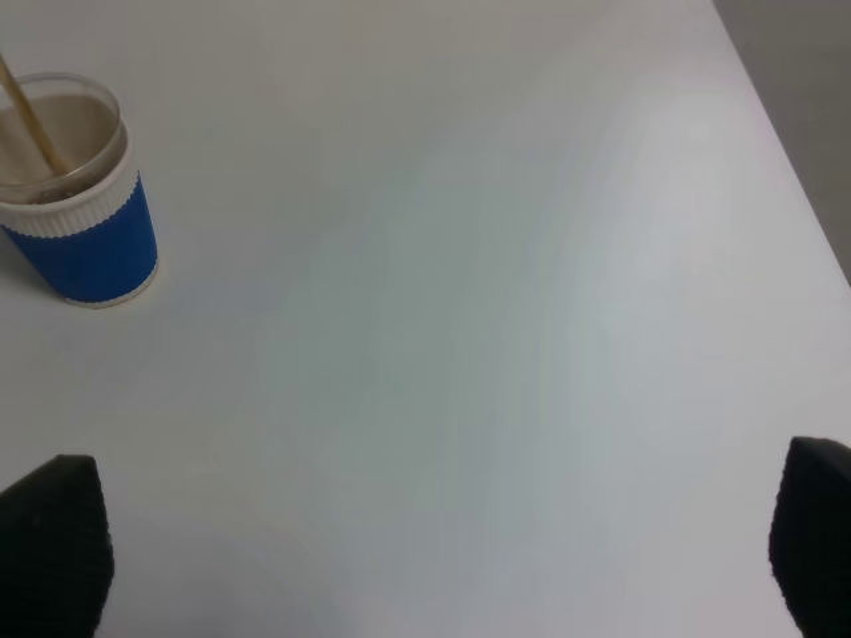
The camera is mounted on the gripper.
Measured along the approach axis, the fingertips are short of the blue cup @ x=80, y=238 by 10.0 inches.
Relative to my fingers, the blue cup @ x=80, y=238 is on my left.
